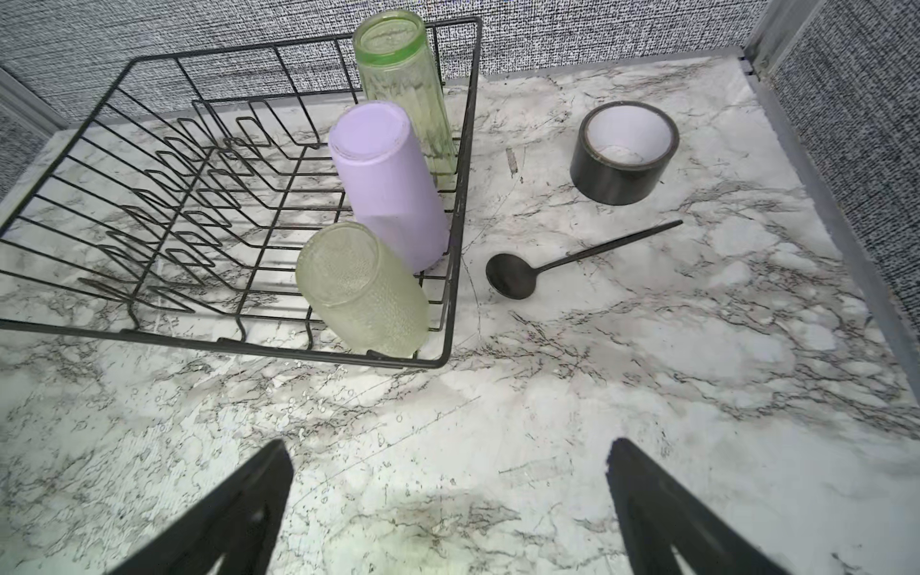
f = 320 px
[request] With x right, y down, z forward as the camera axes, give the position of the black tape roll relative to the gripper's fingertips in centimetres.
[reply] (16.3, -14.6, 22.0)
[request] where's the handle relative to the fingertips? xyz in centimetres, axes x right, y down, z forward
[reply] (19.1, -9.1, 23.0)
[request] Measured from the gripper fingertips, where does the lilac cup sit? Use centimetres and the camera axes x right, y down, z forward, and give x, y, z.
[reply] (-5.0, -13.2, 12.3)
